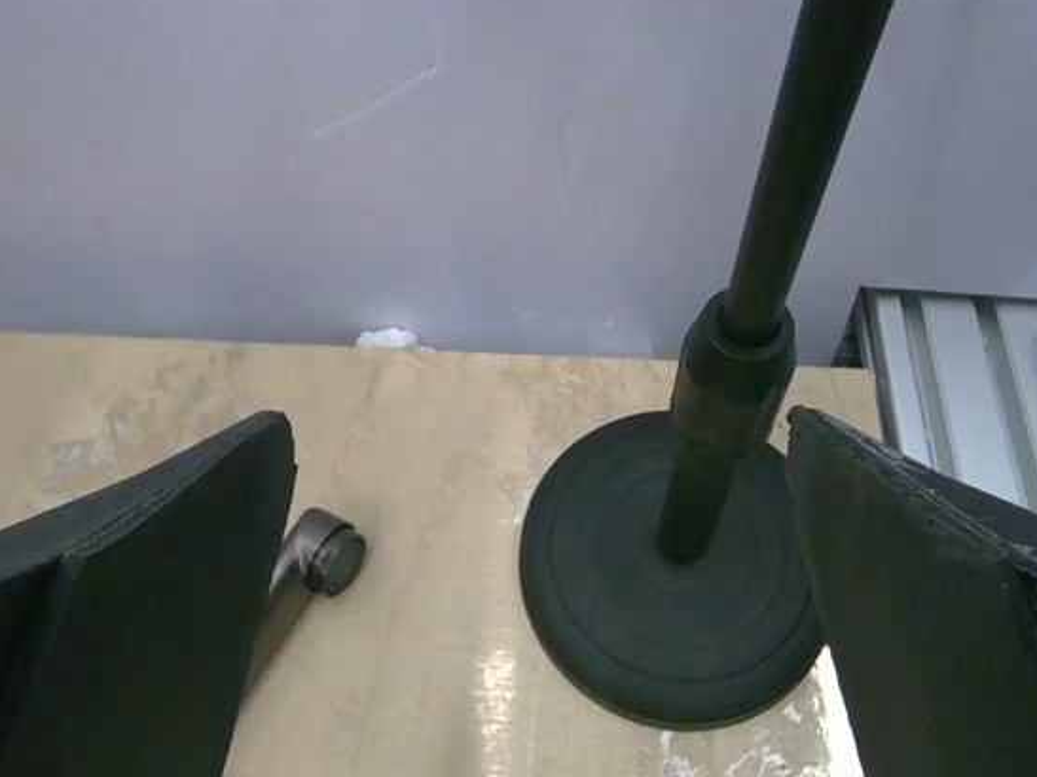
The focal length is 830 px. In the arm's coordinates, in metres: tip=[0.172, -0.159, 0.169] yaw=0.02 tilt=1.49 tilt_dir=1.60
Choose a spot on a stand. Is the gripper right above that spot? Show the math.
Stand: at (664, 569)
Where the gripper would land: (573, 709)
Gap right in the image: about 0.033 m
Gap up in the image: about 0.038 m
Image right, in the arm's axes = (cos(yaw), sin(yaw)) = (cos(0.02), sin(0.02)) = (1.000, 0.020)
Image up, in the arm's axes = (-sin(yaw), cos(yaw)) = (-0.020, 1.000)
Move = gap right * image right + gap up * image up = 0.033 * (1.000, 0.020) + 0.038 * (-0.020, 1.000) = (0.032, 0.039) m
Target = tip + move = (0.172, -0.159) + (0.032, 0.039) = (0.204, -0.120) m
Distance to move = sqrt(0.032^2 + 0.039^2) = 0.050 m
Lined up (within 0.02 m)? 0.050 >= 0.02, so no
